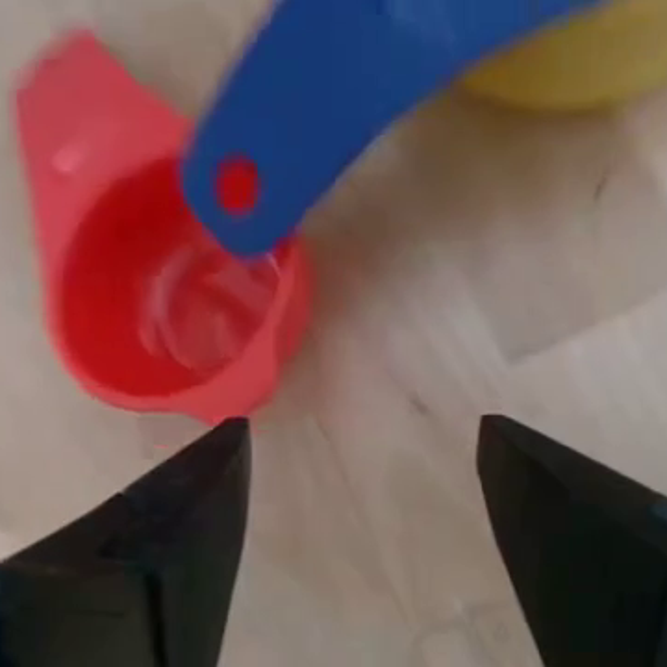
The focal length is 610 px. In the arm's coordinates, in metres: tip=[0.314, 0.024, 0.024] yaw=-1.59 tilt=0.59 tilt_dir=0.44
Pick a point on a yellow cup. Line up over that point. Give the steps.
Yellow cup: at (617, 52)
Spot straight below the gripper: (390, 441)
Offset right in the image ≈ 0.050 m
Offset up in the image ≈ 0.075 m
Image right, in the arm's axes = (cos(yaw), sin(yaw)) = (cos(-1.59), sin(-1.59)) = (-0.019, -1.000)
Image up, in the arm's axes = (-sin(yaw), cos(yaw)) = (1.000, -0.019)
Move = offset right × image right + offset up × image up = 0.050 × (-0.019, -1.000) + 0.075 × (1.000, -0.019) = (0.074, -0.051) m
Target = tip + move = (0.314, 0.024) + (0.074, -0.051) = (0.388, -0.027) m
Distance to move = √(0.074² + (-0.051)²) = 0.090 m
Lined up before the move (within 0.02 m)? 0.090 ≥ 0.02, so no
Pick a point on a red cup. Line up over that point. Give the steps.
Red cup: at (176, 317)
Spot straight below the gripper: (390, 441)
Offset right in the image ≈ -0.051 m
Offset up in the image ≈ 0.030 m
Image right, in the arm's axes = (cos(yaw), sin(yaw)) = (cos(-1.59), sin(-1.59)) = (-0.019, -1.000)
Image up, in the arm's axes = (-sin(yaw), cos(yaw)) = (1.000, -0.019)
Move = offset right × image right + offset up × image up = -0.051 × (-0.019, -1.000) + 0.030 × (1.000, -0.019) = (0.031, 0.050) m
Target = tip + move = (0.314, 0.024) + (0.031, 0.050) = (0.345, 0.074) m
Distance to move = √(0.031² + 0.050²) = 0.059 m
Lined up before the move (within 0.02 m)? 0.059 ≥ 0.02, so no
